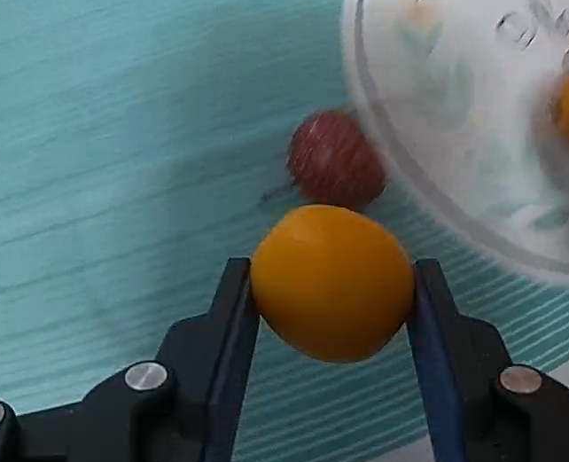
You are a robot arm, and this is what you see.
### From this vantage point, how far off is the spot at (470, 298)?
18.6 cm

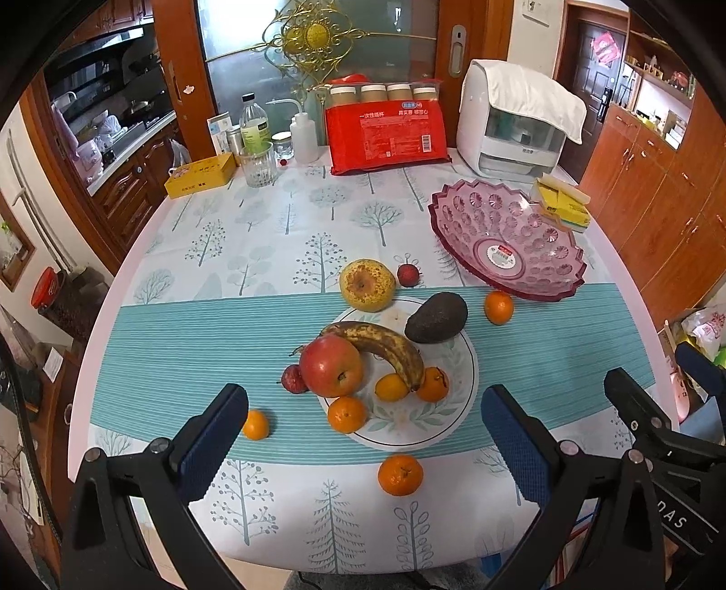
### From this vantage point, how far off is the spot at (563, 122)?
39.7 cm

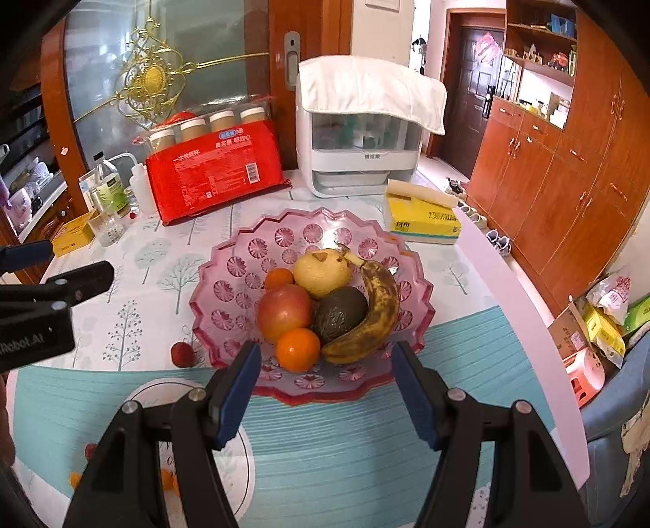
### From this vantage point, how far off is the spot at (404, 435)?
22.2 cm

